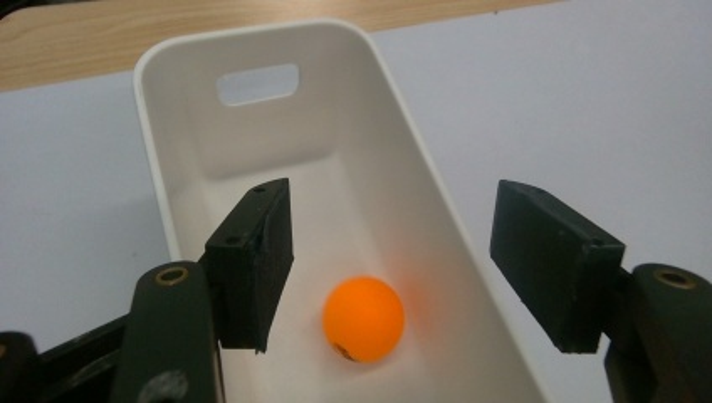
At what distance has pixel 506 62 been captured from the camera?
311mm

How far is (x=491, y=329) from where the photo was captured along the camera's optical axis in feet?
0.438

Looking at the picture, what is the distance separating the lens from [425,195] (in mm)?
149

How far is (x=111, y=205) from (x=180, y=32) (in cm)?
16.4

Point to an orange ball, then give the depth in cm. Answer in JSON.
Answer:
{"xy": [363, 319], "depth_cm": 18.7}

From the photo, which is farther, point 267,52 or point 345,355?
point 345,355

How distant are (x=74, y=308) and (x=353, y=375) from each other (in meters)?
0.157

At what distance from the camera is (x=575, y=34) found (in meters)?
0.338

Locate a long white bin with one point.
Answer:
[168,158]

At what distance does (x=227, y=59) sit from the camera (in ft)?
0.537

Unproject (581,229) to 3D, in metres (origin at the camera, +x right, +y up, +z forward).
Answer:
(0.046, -0.006, 0.073)

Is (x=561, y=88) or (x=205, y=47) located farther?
(x=561, y=88)

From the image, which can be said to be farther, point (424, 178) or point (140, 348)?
point (424, 178)

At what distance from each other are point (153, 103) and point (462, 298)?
0.148m

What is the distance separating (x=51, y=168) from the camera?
0.745 feet

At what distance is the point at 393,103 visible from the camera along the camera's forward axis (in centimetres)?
15.2

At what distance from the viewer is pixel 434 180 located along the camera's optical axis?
0.139m

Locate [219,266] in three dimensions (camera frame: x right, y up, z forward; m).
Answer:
(-0.026, -0.012, 0.070)
